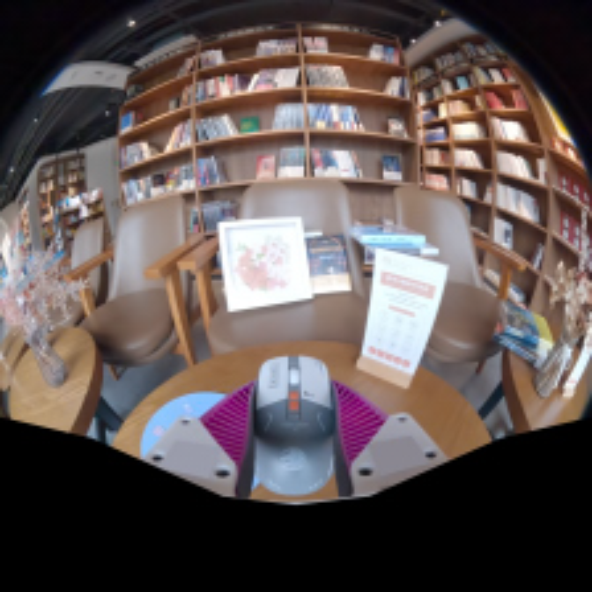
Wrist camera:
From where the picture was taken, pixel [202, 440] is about 7.8 cm away.
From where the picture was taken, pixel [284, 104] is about 124.0 cm away.
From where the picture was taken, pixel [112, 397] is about 79.5 cm away.
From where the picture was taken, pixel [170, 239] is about 88.9 cm away.
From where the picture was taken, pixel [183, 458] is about 6.3 cm away.
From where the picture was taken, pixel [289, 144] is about 163.3 cm away.
